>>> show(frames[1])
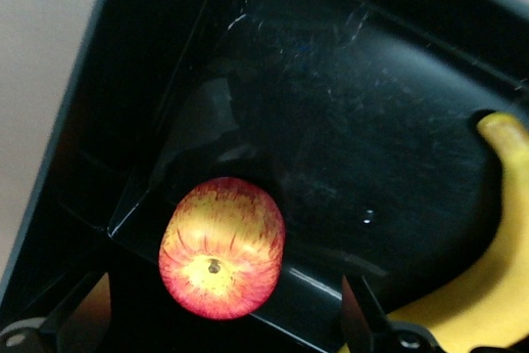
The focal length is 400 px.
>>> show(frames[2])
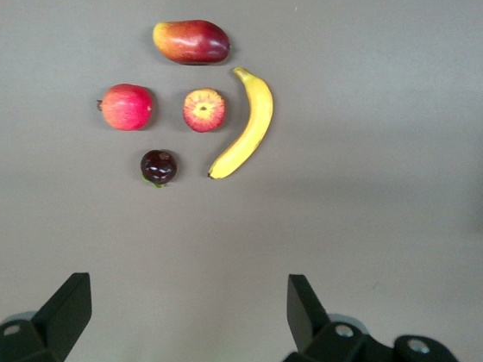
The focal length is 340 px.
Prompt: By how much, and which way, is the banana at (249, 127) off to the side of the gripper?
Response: Right: 7.5 cm.

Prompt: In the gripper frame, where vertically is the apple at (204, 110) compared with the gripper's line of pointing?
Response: Up: 11.4 cm.

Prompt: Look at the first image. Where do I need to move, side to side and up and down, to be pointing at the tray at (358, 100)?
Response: Right: 7.4 cm, up: 8.3 cm.

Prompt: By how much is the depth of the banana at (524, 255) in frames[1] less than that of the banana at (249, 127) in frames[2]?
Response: 34.1 cm.

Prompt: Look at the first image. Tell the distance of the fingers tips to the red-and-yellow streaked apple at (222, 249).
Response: 3.6 cm.

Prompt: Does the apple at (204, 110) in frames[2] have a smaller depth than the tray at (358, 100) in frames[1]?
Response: No.

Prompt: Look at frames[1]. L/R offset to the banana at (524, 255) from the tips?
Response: Right: 15.5 cm.

